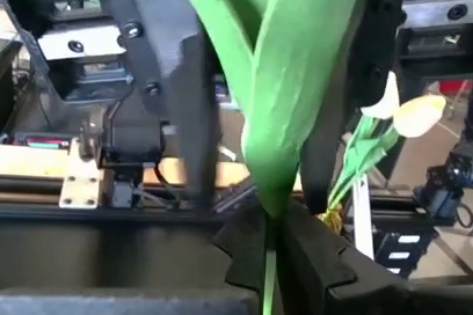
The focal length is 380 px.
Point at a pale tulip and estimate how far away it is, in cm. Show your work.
Location: (417, 114)
Edge pixels: (394, 128), (445, 103)
Size in pixels = √((445 − 394)² + (128 − 103)²) = 57 px
Physical size ≈ 4.9 cm
Depth = focal length × physical size ÷ size in pixels = 380 × 4.9 ÷ 57 = 32.7 cm
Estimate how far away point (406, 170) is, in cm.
299.8
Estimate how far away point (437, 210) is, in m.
0.738
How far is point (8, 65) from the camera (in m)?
1.752
